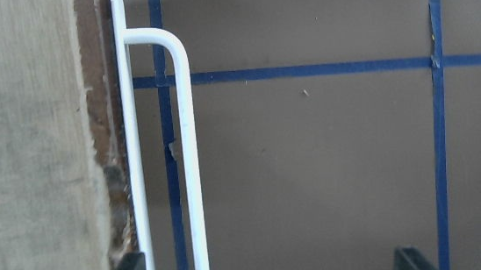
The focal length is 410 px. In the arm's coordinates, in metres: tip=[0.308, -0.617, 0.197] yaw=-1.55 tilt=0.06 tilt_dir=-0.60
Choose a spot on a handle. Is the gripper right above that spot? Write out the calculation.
Handle: at (126, 38)
Where the gripper would land: (244, 163)
Gap right in the image ~ -0.061 m
Gap up in the image ~ 0.092 m
Image right, in the arm's axes = (cos(yaw), sin(yaw)) = (cos(-1.55), sin(-1.55)) = (0.021, -1.000)
Image up, in the arm's axes = (-sin(yaw), cos(yaw)) = (1.000, 0.021)
Move = gap right * image right + gap up * image up = -0.061 * (0.021, -1.000) + 0.092 * (1.000, 0.021) = (0.091, 0.063) m
Target = tip + move = (0.308, -0.617) + (0.091, 0.063) = (0.399, -0.554) m
Length of the move = sqrt(0.091**2 + 0.063**2) = 0.111 m
Lined up (within 0.02 m)? 0.111 >= 0.02, so no
